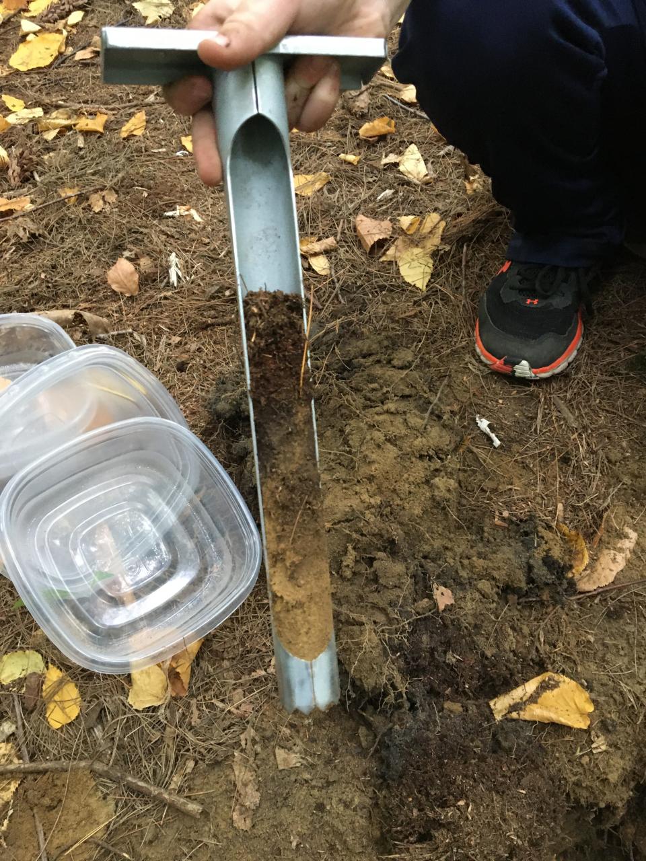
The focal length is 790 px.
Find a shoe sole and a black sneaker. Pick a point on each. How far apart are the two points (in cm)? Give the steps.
Shoe sole: at (525, 365), depth ≈ 73.7 cm
Black sneaker: at (532, 319), depth ≈ 75.3 cm
Difference across the image ≈ 4.7 cm
Depth difference = 75.3 - 73.7 = 1.6 cm
Distance = √(difference across the image² + depth difference²) = √(4.7² + 1.6²) = 5.0 cm
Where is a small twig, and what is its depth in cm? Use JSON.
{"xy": [307, 340], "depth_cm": 54.6}
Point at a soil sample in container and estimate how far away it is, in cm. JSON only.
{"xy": [289, 472], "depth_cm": 54.8}
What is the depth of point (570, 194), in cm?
69.6
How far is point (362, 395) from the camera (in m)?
0.718
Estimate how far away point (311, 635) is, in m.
0.555
